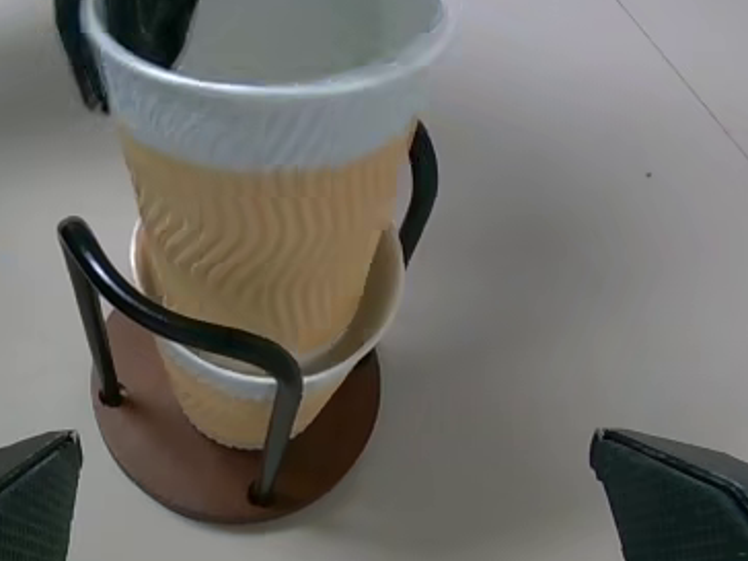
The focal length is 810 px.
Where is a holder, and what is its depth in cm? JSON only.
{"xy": [175, 465], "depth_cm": 27.5}
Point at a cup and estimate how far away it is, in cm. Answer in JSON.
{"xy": [268, 144], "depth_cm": 14.4}
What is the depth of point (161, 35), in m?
0.160
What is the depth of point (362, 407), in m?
0.286
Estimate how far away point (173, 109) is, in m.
0.141
